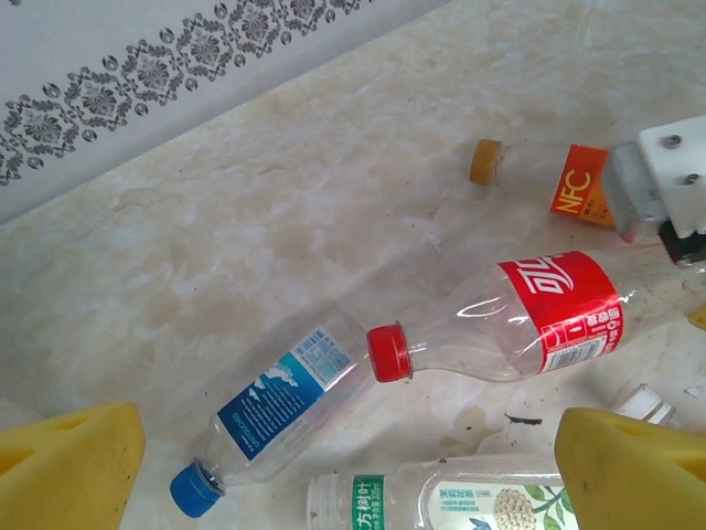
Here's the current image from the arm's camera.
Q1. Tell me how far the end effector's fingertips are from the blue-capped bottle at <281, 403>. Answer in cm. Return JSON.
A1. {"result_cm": 19.6}

